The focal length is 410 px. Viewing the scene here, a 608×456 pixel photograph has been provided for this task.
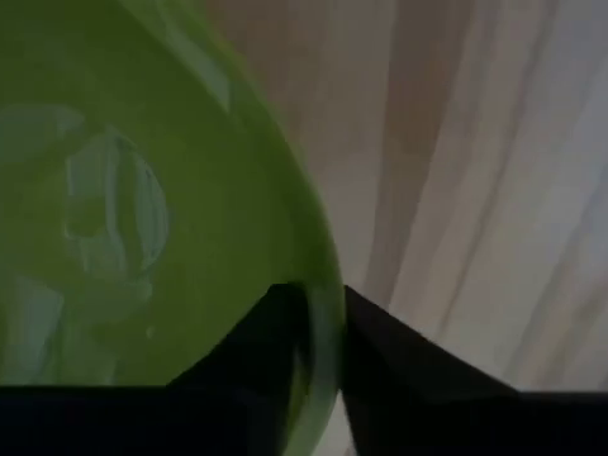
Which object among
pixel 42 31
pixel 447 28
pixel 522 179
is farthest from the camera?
pixel 522 179

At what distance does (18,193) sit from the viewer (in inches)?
5.17

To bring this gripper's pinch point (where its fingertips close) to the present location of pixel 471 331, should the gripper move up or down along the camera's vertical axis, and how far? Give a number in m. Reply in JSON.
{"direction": "down", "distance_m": 0.026}

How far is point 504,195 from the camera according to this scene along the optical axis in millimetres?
158

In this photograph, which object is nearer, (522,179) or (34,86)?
(34,86)

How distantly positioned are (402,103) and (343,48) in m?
0.027

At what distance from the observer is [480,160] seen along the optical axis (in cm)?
15.2

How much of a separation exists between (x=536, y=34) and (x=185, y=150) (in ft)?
0.388

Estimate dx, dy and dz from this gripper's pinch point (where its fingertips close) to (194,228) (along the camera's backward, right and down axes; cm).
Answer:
(-3.9, -4.1, -1.9)

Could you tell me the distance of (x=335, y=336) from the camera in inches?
3.65

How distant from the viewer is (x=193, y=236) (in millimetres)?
149

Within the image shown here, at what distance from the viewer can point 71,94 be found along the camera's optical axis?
12.0cm

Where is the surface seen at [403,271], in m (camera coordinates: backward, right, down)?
(-0.172, 0.040, 0.018)

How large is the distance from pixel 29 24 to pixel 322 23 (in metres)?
0.085

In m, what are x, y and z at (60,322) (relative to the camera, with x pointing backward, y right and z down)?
(-0.150, -0.094, 0.036)

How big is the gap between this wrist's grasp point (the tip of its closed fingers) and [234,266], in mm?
51

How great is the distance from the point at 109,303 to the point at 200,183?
5.7 centimetres

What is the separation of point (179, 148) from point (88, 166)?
0.031 meters

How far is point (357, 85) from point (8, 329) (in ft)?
0.518

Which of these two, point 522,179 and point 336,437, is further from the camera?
point 336,437

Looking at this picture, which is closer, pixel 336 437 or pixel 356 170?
pixel 356 170

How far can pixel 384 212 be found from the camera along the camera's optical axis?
0.160 metres

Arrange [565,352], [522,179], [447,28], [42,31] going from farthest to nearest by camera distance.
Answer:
[565,352]
[522,179]
[447,28]
[42,31]

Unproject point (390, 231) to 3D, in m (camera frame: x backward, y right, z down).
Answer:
(-0.163, 0.033, 0.001)

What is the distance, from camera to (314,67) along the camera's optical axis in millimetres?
136

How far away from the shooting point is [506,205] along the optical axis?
0.160 m

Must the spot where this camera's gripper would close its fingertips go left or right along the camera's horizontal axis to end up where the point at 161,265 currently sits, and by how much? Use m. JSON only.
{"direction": "left", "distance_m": 0.054}
